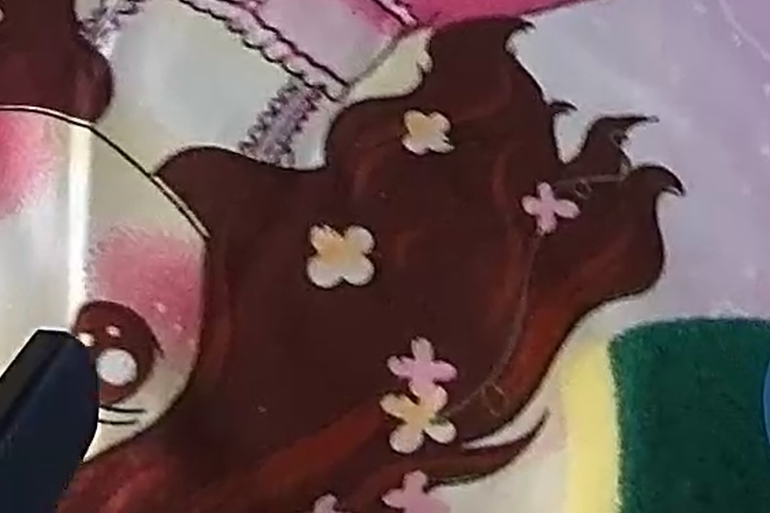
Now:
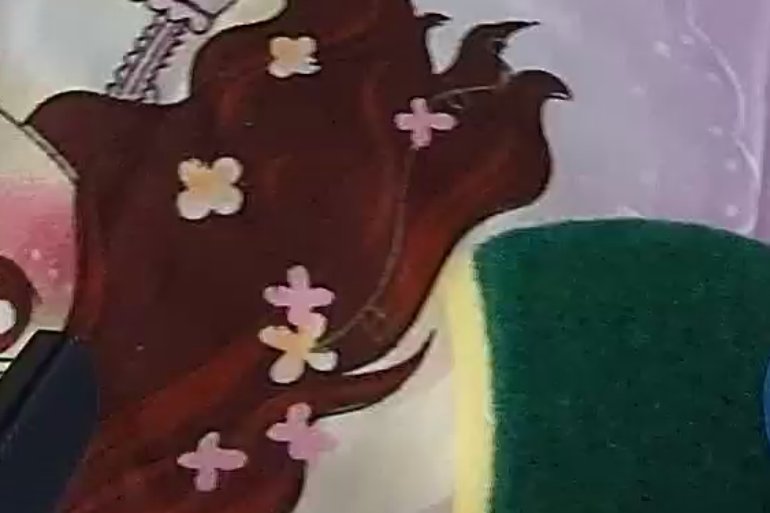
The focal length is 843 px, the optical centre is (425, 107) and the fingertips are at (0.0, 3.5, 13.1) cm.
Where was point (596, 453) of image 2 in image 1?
out of view
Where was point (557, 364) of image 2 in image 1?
[680, 450]
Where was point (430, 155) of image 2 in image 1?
[554, 240]
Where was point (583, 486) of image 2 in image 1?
out of view
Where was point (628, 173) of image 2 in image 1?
[731, 268]
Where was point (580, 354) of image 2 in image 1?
[702, 442]
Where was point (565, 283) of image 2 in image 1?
[693, 376]
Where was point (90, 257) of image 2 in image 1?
[216, 315]
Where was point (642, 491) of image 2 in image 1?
out of view
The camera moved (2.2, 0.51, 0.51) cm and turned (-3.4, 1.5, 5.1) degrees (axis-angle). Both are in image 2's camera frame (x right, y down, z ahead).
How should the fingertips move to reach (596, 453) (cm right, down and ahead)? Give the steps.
Match in image 1: out of view, so can't triangulate
Depth by eye ≈ 11.4 cm
Right of the camera ≈ 2.5 cm
Down from the camera ≈ 5.0 cm
Offset = (right, down, depth) − fingertips = (2.5, 5.0, 11.4) − (0.0, 3.5, 13.1) = (2.5, 1.5, -1.7) cm
Would closing now pinch that exact spot? maybe
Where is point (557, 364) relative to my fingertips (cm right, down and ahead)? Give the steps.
Match in image 1: (680, 450)
Lens distortion: too large to triangulate
Depth by eye ≈ 11.9 cm
Right of the camera ≈ 1.9 cm
Down from the camera ≈ 3.8 cm
Offset = (right, down, depth) − fingertips = (1.9, 3.8, 11.9) − (0.0, 3.5, 13.1) = (1.9, 0.3, -1.2) cm
Would closing now pinch that exact spot? yes
